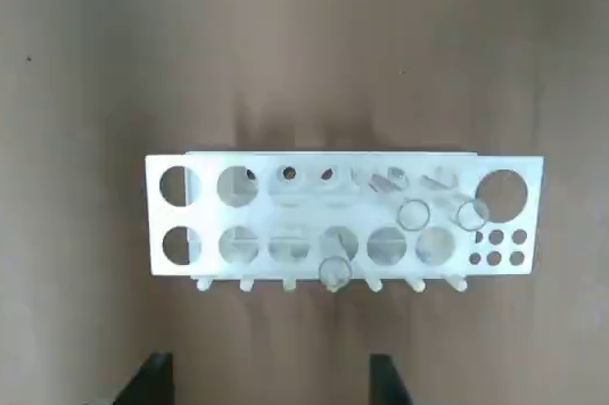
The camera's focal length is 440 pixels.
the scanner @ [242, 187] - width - Not found
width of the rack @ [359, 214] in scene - 7.7 cm
